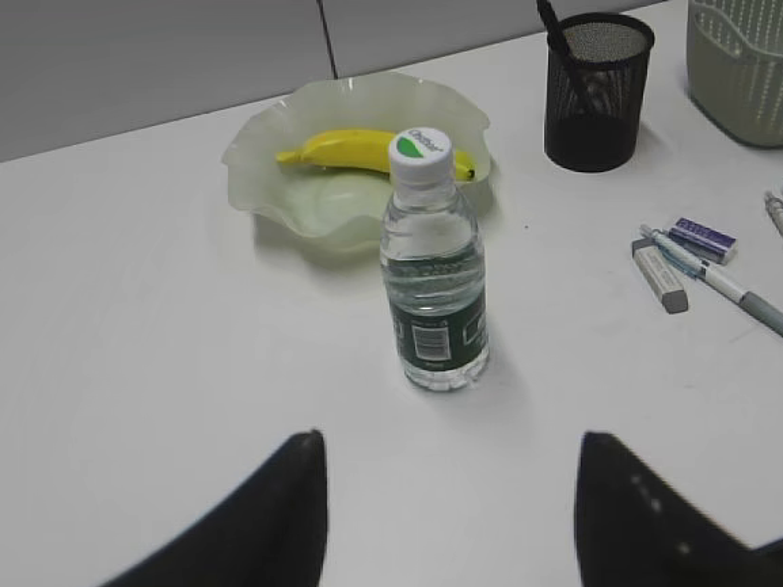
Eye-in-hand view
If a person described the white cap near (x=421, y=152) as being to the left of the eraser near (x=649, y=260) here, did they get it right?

yes

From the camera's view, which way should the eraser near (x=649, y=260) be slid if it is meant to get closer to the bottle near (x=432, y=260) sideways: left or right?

left

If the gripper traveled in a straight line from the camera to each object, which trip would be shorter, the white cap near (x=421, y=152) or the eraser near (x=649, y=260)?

the white cap

